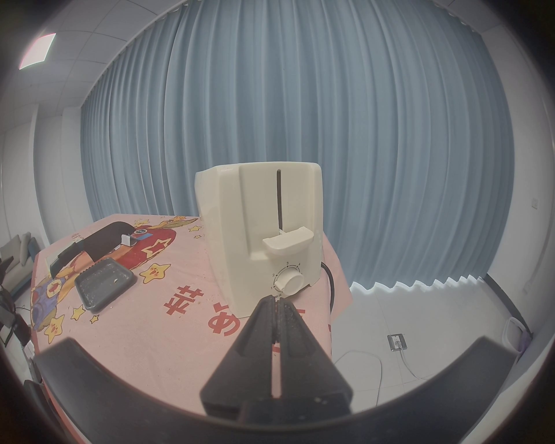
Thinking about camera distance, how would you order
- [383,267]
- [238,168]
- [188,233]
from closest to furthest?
[238,168], [188,233], [383,267]

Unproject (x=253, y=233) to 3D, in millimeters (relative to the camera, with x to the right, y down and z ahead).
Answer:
(-22, 11, 133)

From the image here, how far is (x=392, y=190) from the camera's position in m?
0.776

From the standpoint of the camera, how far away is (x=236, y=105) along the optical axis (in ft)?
2.480

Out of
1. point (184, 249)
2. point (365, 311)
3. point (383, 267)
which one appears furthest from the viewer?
point (383, 267)

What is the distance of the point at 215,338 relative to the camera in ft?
0.419

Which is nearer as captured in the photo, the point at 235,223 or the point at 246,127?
the point at 235,223

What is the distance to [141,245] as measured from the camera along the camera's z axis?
304mm

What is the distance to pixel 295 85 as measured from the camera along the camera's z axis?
665mm

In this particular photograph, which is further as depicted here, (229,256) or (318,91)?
(318,91)

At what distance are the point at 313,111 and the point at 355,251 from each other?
0.932 metres

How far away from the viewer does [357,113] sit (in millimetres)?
670

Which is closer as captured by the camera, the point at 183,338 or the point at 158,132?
the point at 183,338

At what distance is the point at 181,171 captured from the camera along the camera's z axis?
101.0 centimetres

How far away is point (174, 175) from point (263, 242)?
4.042ft

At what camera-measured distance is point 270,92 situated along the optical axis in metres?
0.705

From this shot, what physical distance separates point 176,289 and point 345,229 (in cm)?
96.9

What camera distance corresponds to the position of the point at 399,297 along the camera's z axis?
0.895 metres

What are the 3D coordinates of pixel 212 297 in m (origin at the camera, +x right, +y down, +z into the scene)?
(-0.089, 0.103, 0.181)

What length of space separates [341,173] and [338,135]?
21.4 cm

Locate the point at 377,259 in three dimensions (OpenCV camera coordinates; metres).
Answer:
(0.721, 0.275, 0.952)

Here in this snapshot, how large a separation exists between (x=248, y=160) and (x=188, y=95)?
0.702 m

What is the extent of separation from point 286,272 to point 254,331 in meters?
0.097
